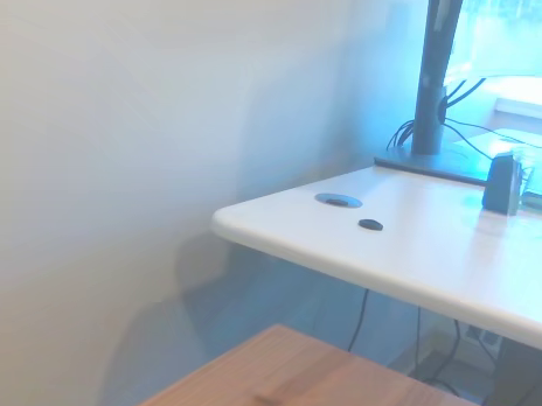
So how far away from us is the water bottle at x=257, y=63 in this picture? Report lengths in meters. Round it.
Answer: water bottle not visible
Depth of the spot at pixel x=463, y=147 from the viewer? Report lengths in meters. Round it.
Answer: about 1.47 m
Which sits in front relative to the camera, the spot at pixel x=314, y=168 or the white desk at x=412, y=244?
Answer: the white desk at x=412, y=244
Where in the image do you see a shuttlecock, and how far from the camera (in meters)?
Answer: no shuttlecock in view
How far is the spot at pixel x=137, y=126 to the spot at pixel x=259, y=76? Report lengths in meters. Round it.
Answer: about 0.25 m
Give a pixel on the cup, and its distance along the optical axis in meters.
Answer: not in this picture
